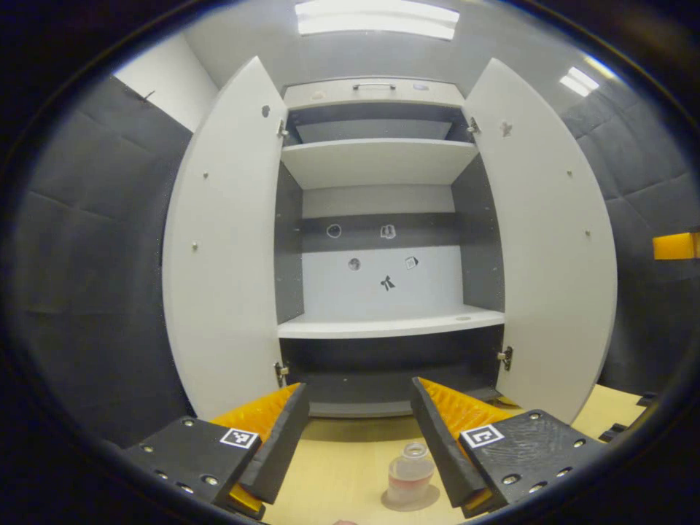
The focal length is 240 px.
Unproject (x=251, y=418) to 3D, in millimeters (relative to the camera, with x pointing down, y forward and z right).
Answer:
(90, 86, -51)

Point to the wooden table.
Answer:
[340,474]

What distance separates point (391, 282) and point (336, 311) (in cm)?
9.2

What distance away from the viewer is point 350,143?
21.6 cm

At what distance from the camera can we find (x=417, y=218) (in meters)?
0.326

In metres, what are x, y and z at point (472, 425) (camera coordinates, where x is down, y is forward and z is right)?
(0.086, 0.072, 0.057)

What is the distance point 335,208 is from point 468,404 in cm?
31.3

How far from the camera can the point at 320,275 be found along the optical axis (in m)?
0.330

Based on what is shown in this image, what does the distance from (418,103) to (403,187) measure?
0.149 m

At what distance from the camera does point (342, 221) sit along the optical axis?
333 millimetres

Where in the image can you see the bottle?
(410, 474)

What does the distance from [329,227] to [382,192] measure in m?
0.099

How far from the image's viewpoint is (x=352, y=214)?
13.11 inches

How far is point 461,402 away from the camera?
96mm

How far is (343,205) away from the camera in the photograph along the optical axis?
33.4 cm

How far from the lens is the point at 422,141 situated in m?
0.211
